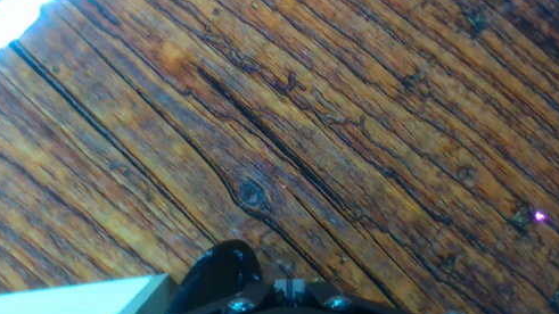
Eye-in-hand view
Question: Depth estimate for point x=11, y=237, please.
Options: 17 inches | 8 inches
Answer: 17 inches

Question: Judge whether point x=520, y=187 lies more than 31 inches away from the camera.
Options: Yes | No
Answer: No

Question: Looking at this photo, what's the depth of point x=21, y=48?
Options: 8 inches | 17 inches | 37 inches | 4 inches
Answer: 17 inches

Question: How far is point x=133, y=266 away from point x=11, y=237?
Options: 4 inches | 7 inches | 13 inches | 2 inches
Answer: 4 inches

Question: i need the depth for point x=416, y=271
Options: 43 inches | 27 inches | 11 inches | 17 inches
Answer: 17 inches

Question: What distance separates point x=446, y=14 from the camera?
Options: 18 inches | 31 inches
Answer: 18 inches

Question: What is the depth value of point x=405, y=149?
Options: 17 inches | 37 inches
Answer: 17 inches

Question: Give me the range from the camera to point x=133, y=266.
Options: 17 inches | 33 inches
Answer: 17 inches

